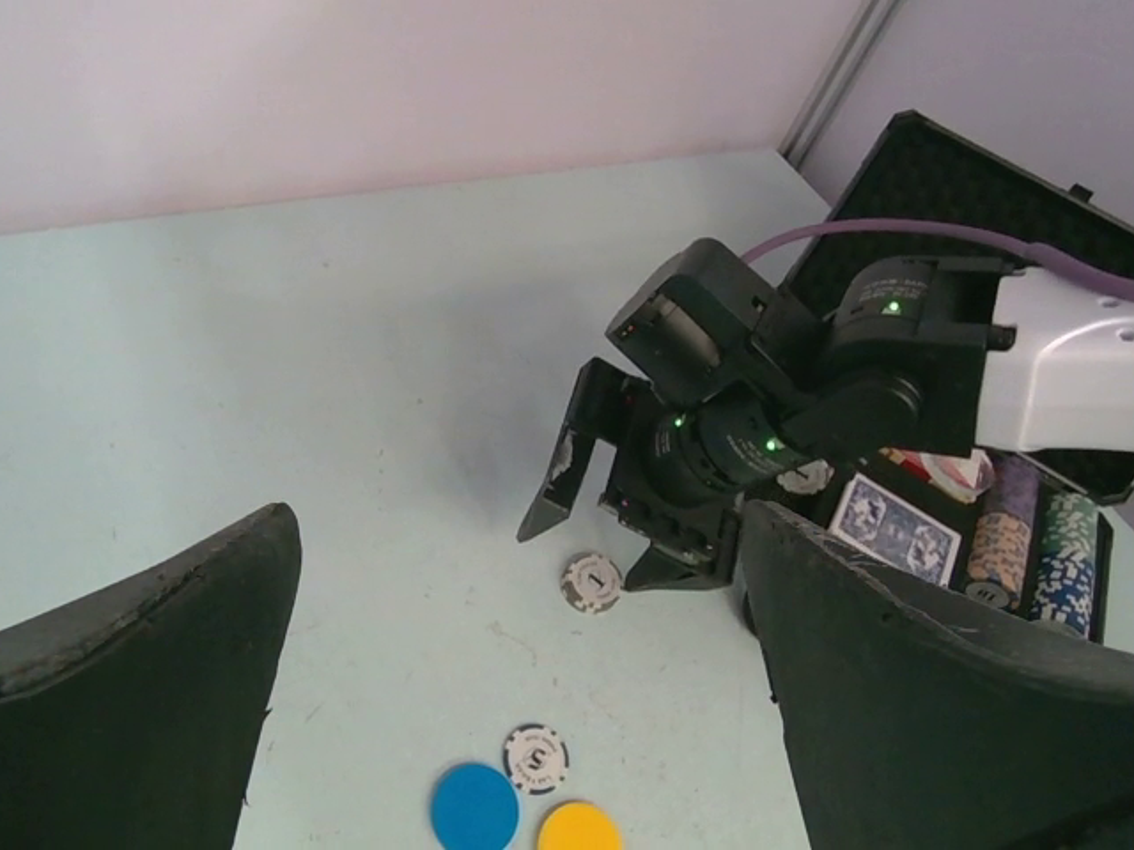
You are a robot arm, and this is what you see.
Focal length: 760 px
direct distance the blue disc located at (473, 810)–the poker chip located at (535, 753) - 2 in.
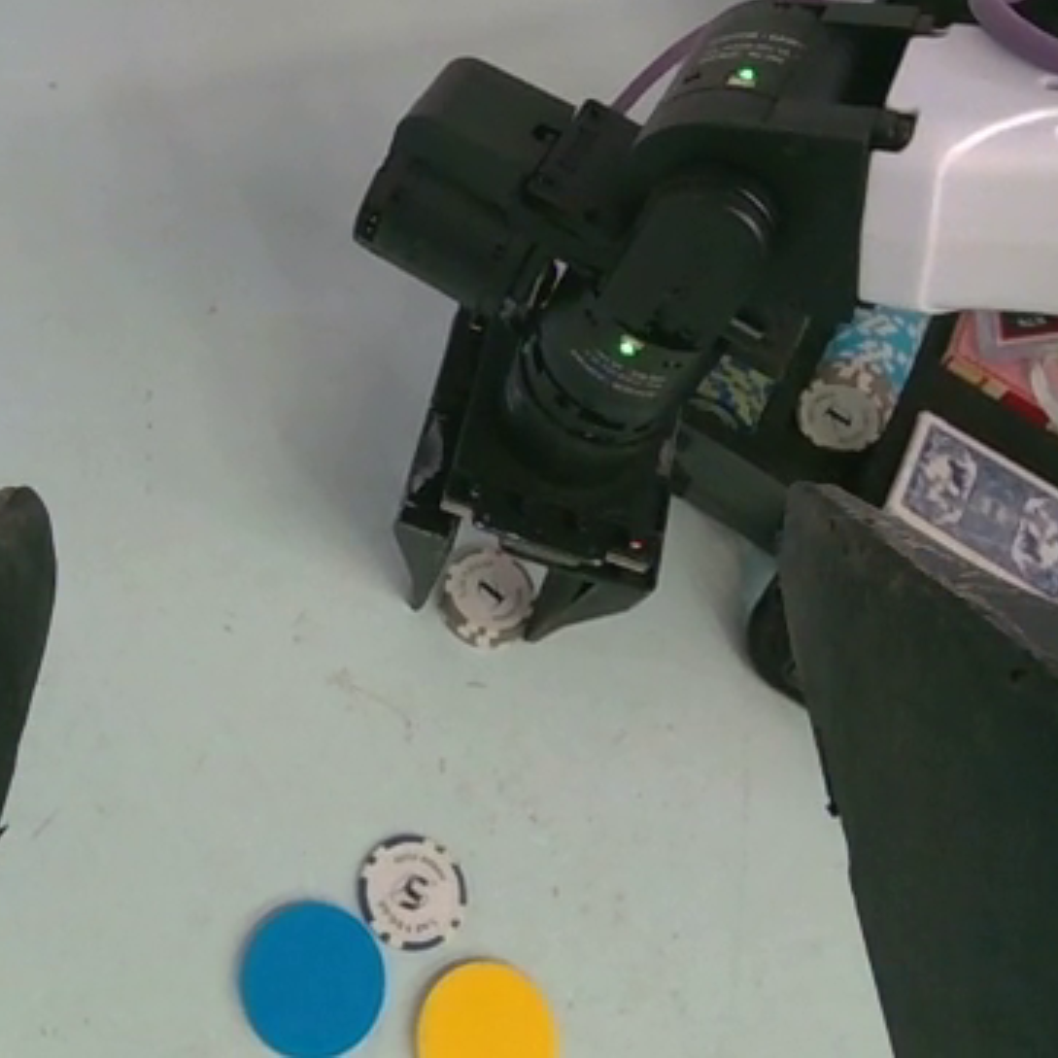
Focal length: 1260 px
direct distance the grey-and-white poker chip located at (415, 890)–the blue disc located at (313, 969) - 2 in.
